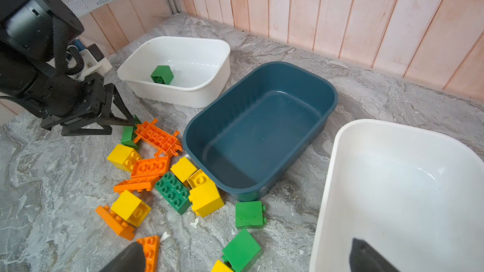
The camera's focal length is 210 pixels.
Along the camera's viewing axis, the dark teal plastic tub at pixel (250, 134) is 39.3 cm out.
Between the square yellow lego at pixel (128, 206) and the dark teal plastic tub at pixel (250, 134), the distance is 22.2 cm.
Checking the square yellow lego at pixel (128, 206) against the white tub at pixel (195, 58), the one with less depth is the square yellow lego.
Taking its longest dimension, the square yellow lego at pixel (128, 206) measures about 4.8 cm.
